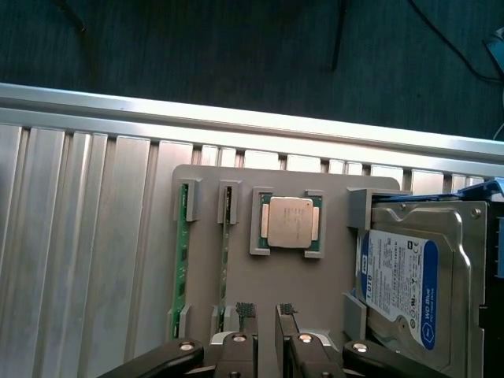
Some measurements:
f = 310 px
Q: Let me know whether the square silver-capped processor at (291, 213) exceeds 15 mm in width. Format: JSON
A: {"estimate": true}
